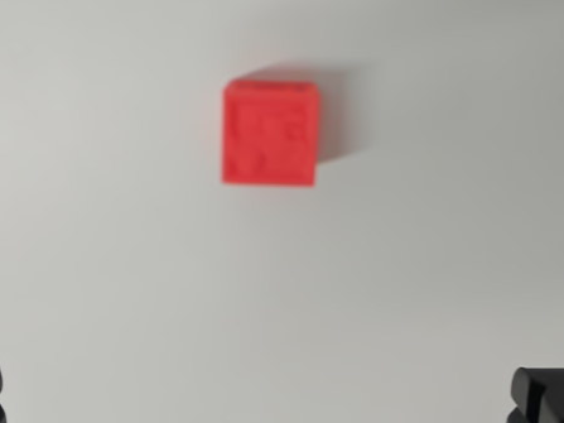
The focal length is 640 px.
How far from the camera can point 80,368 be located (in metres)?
0.450

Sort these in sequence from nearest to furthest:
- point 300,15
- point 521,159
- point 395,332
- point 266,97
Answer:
point 266,97 < point 300,15 < point 521,159 < point 395,332

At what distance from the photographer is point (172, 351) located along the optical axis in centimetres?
44.8

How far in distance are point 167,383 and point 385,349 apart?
0.514ft

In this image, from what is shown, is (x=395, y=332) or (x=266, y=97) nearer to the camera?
(x=266, y=97)

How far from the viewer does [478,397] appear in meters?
0.462

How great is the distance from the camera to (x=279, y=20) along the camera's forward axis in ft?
1.272

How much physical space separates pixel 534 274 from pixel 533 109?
4.40 inches

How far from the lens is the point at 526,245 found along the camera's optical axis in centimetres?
43.0

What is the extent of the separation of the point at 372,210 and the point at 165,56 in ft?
0.539

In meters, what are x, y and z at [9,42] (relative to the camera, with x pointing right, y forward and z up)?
(-0.166, 0.388, 0.103)

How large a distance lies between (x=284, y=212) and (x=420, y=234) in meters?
0.092

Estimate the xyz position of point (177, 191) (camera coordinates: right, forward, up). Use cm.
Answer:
(-6.8, 41.6, 1.3)

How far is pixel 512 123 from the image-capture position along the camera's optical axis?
0.407 meters

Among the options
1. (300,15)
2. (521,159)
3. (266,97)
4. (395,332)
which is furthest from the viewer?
(395,332)

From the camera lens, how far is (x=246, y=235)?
1.394 feet

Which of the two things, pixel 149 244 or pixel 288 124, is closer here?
pixel 288 124

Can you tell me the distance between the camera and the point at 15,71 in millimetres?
393

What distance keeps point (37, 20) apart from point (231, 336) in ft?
0.784

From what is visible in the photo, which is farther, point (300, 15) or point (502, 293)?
point (502, 293)

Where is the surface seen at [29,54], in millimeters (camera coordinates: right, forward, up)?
(-154, 390, 96)

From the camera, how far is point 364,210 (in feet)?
1.384

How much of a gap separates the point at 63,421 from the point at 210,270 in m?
0.159
